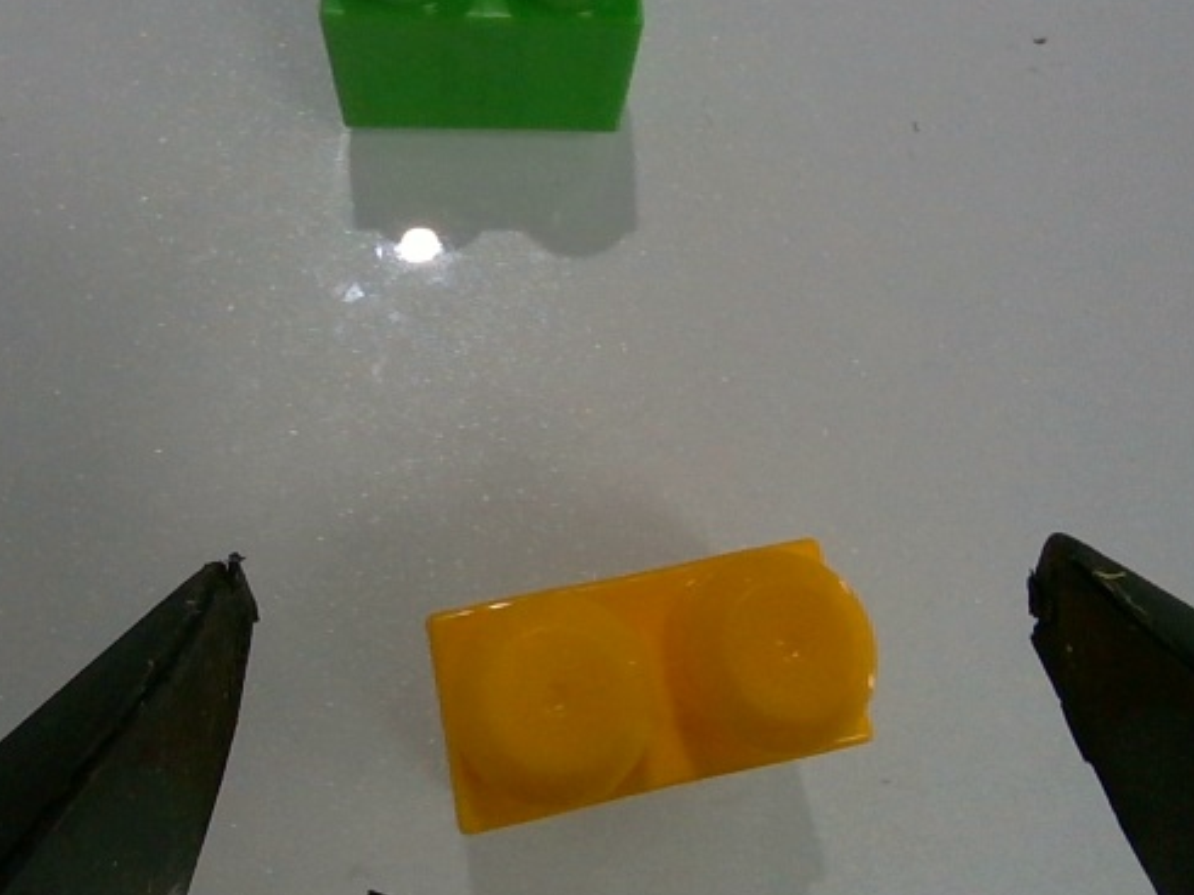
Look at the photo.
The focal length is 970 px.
how long the whole block in real life 6 centimetres.
What would you say the width of the whole block is? 3 centimetres.
